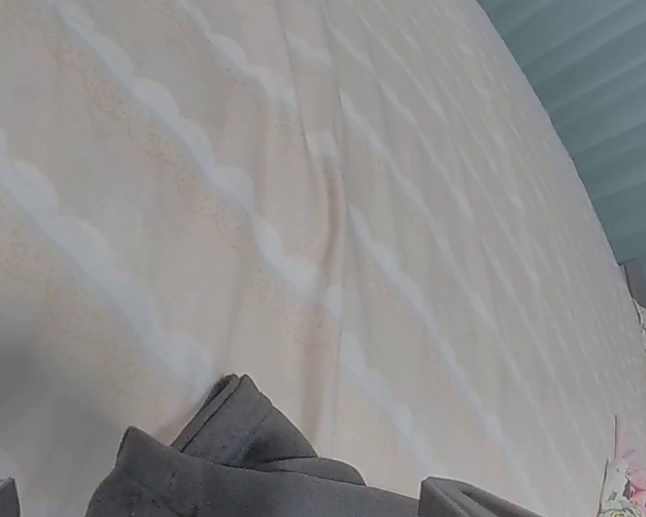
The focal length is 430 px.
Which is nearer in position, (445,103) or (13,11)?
(13,11)

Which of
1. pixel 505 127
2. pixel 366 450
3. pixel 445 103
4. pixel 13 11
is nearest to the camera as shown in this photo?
pixel 13 11

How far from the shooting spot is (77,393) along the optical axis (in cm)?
12.0

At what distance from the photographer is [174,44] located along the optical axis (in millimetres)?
206

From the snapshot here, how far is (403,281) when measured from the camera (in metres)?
0.284

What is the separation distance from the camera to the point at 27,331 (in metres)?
0.114

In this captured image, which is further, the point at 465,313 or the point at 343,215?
the point at 465,313

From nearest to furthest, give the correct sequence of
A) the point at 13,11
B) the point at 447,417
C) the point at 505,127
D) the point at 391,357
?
the point at 13,11 < the point at 391,357 < the point at 447,417 < the point at 505,127

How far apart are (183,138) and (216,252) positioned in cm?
5.6

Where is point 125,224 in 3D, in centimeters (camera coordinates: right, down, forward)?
(-7.4, -1.4, 15.3)

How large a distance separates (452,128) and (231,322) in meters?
0.371

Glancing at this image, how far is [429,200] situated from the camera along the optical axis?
1.163ft

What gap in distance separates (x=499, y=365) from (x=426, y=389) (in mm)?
131

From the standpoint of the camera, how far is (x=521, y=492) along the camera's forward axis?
1.145 feet

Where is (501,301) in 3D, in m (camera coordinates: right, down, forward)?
(0.171, 0.039, 0.411)

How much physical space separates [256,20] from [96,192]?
0.180 m

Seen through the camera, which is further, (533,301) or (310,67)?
(533,301)

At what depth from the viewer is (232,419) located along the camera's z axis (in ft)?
0.500

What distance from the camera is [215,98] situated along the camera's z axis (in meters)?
0.211

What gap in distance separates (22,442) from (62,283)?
0.054m

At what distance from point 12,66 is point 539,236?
0.625 m

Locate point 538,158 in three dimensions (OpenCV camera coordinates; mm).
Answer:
(405, -184, 787)

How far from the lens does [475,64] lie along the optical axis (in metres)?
0.672
